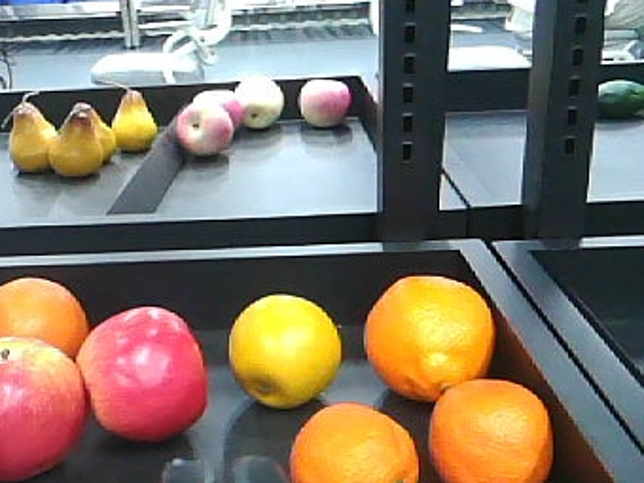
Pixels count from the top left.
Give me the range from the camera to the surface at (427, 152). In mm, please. 831 mm
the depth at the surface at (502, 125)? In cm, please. 145.4 cm
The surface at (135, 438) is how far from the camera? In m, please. 0.622 m
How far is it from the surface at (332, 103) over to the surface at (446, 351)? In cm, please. 85.2 cm
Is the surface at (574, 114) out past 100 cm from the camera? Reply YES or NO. NO
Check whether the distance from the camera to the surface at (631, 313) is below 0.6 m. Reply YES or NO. NO
